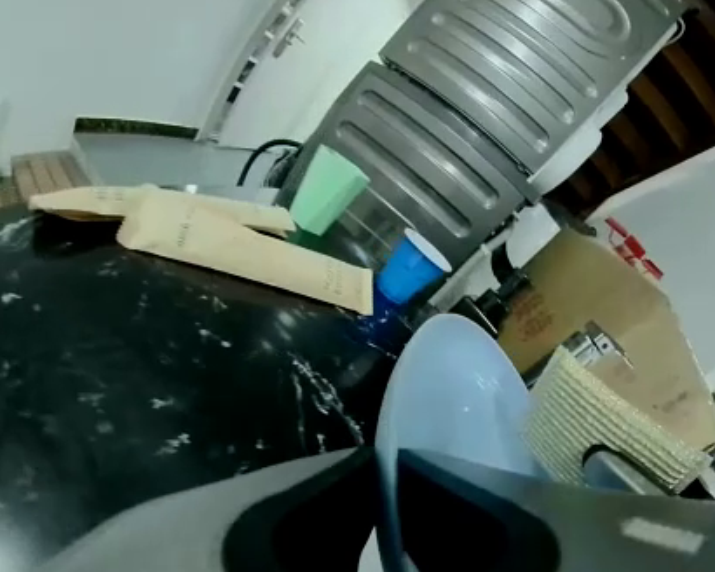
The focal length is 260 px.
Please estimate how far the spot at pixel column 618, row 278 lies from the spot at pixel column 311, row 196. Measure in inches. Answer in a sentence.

In the real scene, the spot at pixel column 618, row 278 and the spot at pixel column 311, row 196 are separated by 21.9 inches, point to point.

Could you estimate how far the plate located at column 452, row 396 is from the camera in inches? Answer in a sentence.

Measured from the camera, the plate located at column 452, row 396 is 5.8 inches away.

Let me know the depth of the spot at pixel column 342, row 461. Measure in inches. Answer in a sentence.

The camera sees the spot at pixel column 342, row 461 at a depth of 3.4 inches.

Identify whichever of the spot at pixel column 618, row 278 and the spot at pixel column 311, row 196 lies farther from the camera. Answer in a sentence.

Seen from the camera, of the spot at pixel column 618, row 278 and the spot at pixel column 311, row 196 the further one is the spot at pixel column 618, row 278.

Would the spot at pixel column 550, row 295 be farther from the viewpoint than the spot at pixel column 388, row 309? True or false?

True.

